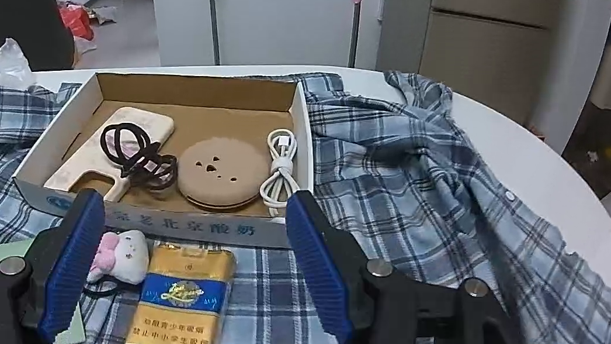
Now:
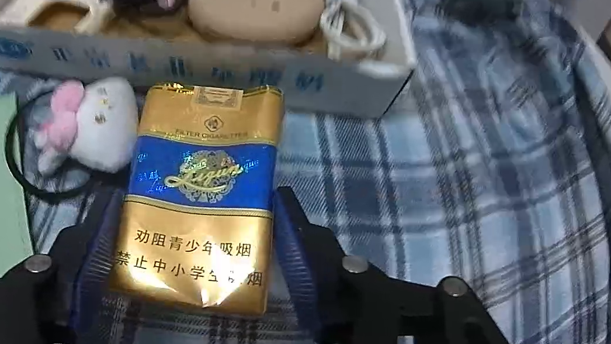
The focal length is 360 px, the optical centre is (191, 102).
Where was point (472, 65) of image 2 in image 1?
[384, 200]
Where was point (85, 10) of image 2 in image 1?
[111, 180]
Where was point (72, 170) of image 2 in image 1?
[107, 281]
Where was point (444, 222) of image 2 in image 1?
hidden
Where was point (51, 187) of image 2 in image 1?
[93, 289]
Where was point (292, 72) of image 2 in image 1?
[234, 225]
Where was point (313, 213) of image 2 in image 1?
[248, 305]
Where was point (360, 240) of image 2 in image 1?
[277, 319]
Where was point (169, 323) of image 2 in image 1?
out of view
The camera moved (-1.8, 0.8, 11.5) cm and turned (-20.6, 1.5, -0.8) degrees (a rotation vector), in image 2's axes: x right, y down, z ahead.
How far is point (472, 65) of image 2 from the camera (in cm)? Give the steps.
In image 1: (384, 200)
Lens distortion: too large to triangulate
Depth: about 17.7 cm
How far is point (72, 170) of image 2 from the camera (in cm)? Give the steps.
In image 1: (107, 281)
Lens distortion: too large to triangulate
Depth: about 14.7 cm
